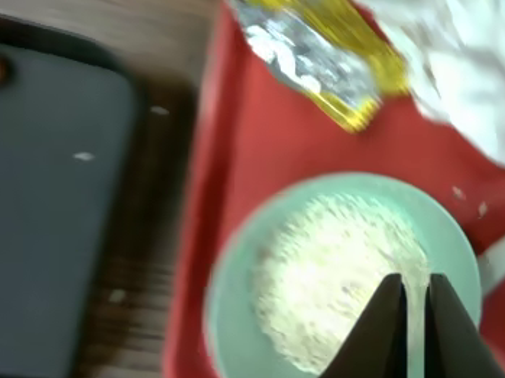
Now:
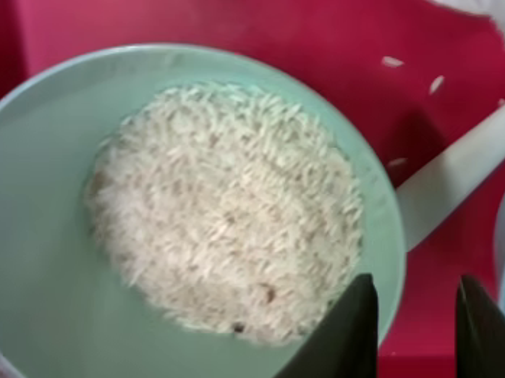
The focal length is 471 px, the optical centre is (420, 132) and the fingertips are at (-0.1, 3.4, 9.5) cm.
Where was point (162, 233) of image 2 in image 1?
[299, 295]
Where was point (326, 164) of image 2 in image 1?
[413, 254]
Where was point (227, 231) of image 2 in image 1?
[342, 296]
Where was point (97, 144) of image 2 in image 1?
[268, 228]
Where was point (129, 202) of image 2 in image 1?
[284, 271]
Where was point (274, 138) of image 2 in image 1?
[384, 234]
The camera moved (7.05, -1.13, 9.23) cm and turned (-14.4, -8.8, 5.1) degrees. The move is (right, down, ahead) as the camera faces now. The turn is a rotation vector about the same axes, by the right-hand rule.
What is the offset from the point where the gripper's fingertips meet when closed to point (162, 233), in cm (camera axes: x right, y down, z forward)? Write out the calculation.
Same point in image 1: (299, 295)
Lens distortion: small
Without the rotation = (299, 295) rotated by (14.4, 8.8, -5.1) degrees = (387, 174)
Shift in x = 387 - 162 = 225 px
Pixels from centre = 387 - 420 = -33 px
Depth = (focal length * move right - pixels from centre * move ahead) / shift = (471 * 7.05 - (-33) * 9.23) / 225 = (3320.55 - (-304.59)) / 225 = 3625.14 / 225 = 16.1 cm
Right of the camera = (x - centre x) * depth / focal length = (162 - 420) * 16.1 / 471 = -8.8 cm
Down from the camera = (y - centre y) * depth / focal length = (233 - 132) * 16.1 / 471 = 3.5 cm
From the fingertips = (right, down, depth) - fingertips = (-8.8, 3.5, 16.1) - (-0.1, 3.4, 9.5) = (-8.7, 0.1, 6.6) cm
Between the fingers? no
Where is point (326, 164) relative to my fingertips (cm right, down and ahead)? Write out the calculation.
Same point in image 1: (413, 254)
Lens distortion: small
Without the rotation = (413, 254) rotated by (14.4, 8.8, -5.1) degrees = (491, 130)
Shift in x = 491 - 326 = 165 px
Pixels from centre = 491 - 420 = 71 px
Depth = (focal length * move right - pixels from centre * move ahead) / shift = (471 * 7.05 - 71 * 9.23) / 165 = (3320.55 - 655.33) / 165 = 2665.22 / 165 = 16.2 cm
Right of the camera = (x - centre x) * depth / focal length = (326 - 420) * 16.2 / 471 = -3.2 cm
Down from the camera = (y - centre y) * depth / focal length = (164 - 132) * 16.2 / 471 = 1.1 cm
From the fingertips = (right, down, depth) - fingertips = (-3.2, 1.1, 16.2) - (-0.1, 3.4, 9.5) = (-3.1, -2.3, 6.7) cm
Between the fingers? no
